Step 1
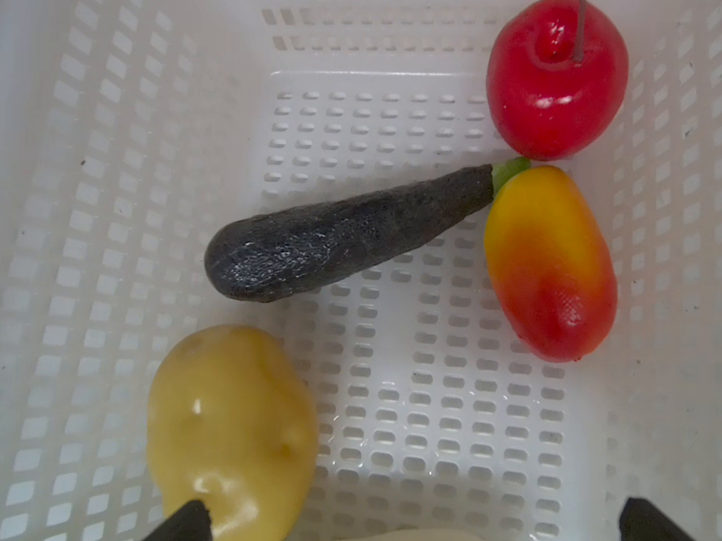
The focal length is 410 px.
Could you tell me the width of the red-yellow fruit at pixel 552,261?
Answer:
~1.9 inches.
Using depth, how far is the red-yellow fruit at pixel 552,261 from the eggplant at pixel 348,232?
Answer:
~3.5 inches.
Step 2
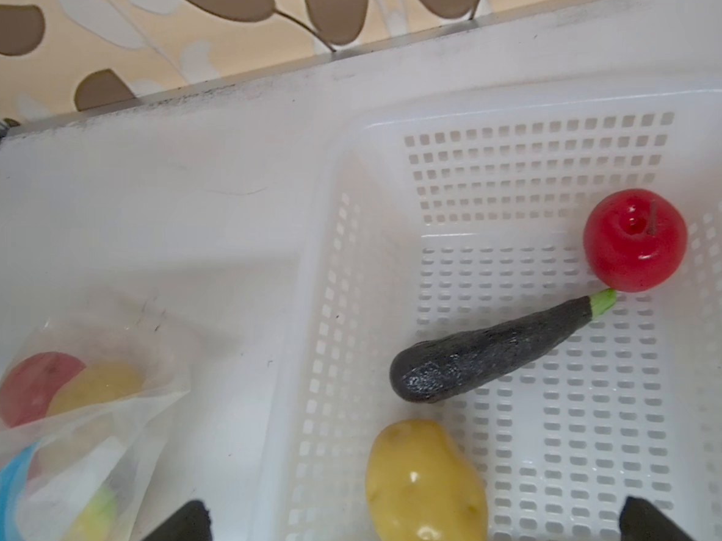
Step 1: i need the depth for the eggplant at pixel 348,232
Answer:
~7.3 inches.
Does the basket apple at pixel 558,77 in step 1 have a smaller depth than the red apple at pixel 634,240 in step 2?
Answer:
Yes.
